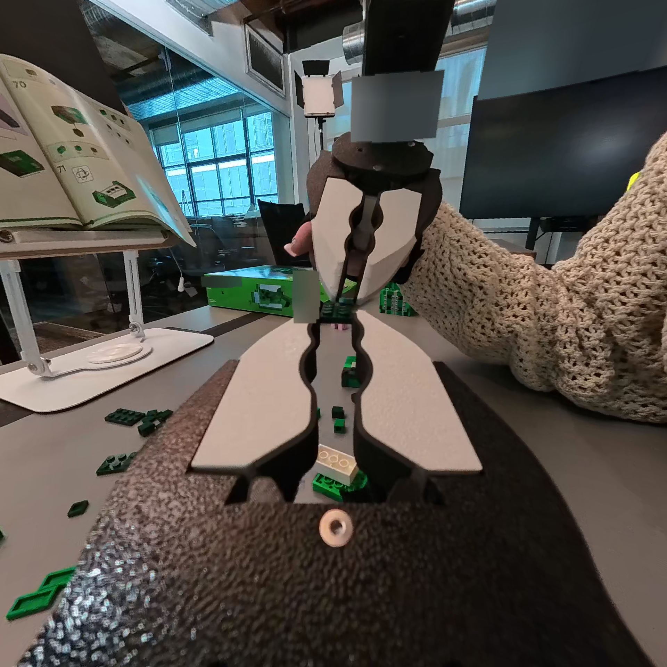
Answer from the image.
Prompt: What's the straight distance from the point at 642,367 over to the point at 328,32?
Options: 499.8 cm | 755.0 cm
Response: 499.8 cm

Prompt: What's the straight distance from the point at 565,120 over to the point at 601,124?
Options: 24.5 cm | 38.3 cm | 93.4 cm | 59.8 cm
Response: 24.5 cm

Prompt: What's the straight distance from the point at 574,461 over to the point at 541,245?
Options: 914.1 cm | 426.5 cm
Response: 426.5 cm

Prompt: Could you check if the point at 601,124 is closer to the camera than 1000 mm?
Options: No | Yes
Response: No

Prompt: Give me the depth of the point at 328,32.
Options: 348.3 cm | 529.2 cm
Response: 348.3 cm

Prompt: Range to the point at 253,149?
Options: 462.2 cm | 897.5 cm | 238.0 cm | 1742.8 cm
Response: 462.2 cm

